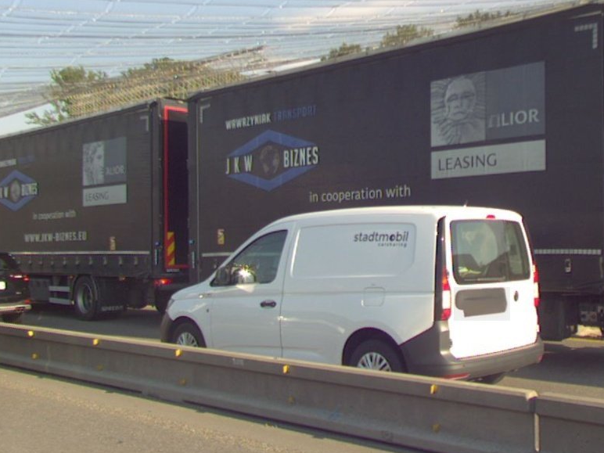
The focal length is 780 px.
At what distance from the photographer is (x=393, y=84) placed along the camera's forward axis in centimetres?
1006

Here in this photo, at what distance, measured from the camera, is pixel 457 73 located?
31.3 ft

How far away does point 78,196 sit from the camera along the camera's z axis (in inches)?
629

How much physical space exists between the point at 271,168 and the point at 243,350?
448 centimetres

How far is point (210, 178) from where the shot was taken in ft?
42.4

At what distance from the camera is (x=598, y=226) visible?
8.12 metres

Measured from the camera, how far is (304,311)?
7.24 metres

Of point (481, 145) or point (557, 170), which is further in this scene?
point (481, 145)

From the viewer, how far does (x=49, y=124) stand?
1695 centimetres

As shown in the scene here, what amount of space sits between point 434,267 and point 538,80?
134 inches

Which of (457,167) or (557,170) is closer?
(557,170)

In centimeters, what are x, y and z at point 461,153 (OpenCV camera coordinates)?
(195, -86, 937)

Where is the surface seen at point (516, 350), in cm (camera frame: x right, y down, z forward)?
(175, 98, 620)

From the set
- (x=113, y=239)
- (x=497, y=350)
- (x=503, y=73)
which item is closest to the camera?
(x=497, y=350)

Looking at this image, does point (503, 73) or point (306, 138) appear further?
point (306, 138)

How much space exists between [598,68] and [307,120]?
442 cm

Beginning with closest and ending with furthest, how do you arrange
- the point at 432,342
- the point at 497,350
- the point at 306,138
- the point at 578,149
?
the point at 497,350
the point at 432,342
the point at 578,149
the point at 306,138

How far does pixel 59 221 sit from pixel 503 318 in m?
12.4

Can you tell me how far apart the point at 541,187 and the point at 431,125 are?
169cm

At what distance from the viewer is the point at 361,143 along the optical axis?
1049 cm

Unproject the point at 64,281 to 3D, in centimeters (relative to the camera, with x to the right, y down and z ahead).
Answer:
(-479, 109, 1641)

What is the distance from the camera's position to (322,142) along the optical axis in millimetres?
11129

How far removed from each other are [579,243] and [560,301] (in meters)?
1.65
